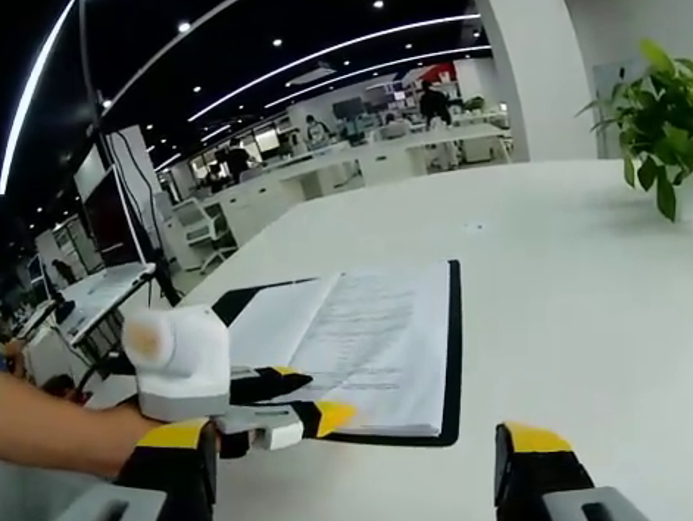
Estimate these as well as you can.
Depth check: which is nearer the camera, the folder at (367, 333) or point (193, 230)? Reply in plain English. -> In this photo, of the folder at (367, 333) and point (193, 230), the one closer to the camera is the folder at (367, 333).
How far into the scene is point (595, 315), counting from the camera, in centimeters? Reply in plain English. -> The camera sees point (595, 315) at a depth of 27.1 cm.
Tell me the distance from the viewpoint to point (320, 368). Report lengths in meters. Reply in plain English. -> Point (320, 368) sits 0.330 m from the camera.
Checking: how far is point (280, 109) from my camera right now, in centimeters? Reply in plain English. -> From the viewpoint of this photo, point (280, 109) is 579.3 cm away.
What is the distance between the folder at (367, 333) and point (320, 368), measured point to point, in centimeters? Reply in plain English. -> Straight-line distance, the folder at (367, 333) to point (320, 368): 7.1 cm.
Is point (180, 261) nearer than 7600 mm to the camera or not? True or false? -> True
